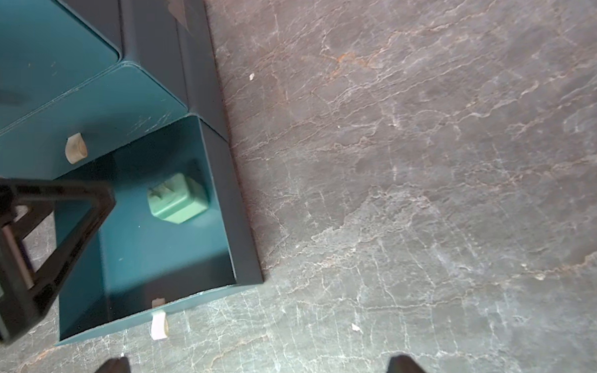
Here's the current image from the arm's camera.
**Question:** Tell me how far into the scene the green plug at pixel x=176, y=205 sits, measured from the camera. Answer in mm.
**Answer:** 289

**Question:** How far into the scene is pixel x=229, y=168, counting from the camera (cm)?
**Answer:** 30.9

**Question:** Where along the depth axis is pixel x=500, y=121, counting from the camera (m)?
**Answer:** 0.282

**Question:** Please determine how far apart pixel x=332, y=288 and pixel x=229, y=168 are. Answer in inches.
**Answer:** 5.3

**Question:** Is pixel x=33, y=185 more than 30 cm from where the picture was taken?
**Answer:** no

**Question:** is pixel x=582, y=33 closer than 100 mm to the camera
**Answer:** no

